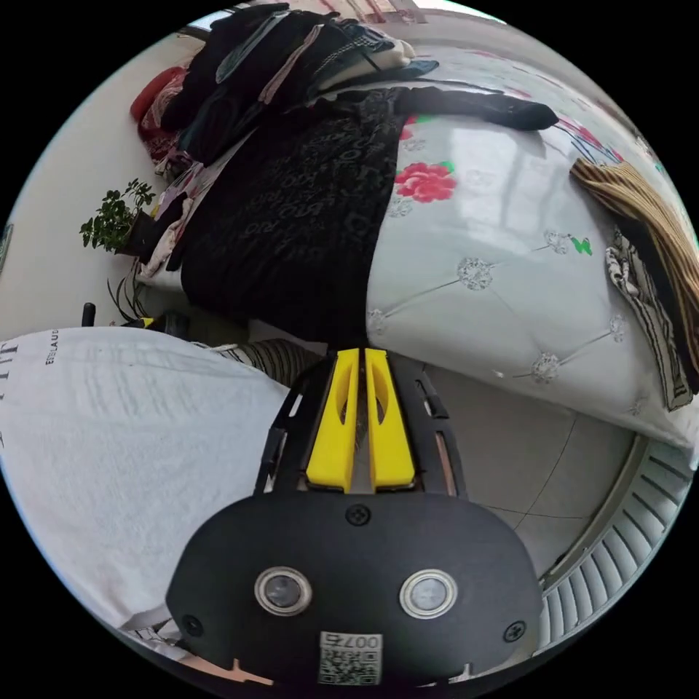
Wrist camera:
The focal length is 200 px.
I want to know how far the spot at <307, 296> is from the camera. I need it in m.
approx. 0.265 m

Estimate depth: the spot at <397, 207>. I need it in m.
approx. 0.202 m

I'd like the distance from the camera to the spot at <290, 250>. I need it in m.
approx. 0.260 m

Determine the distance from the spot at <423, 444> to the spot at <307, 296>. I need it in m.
approx. 0.242 m

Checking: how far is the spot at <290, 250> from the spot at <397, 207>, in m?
approx. 0.155 m

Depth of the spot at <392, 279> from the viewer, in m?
approx. 0.203 m

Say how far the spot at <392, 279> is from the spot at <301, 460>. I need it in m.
approx. 0.192 m

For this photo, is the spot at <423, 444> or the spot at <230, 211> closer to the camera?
the spot at <423, 444>

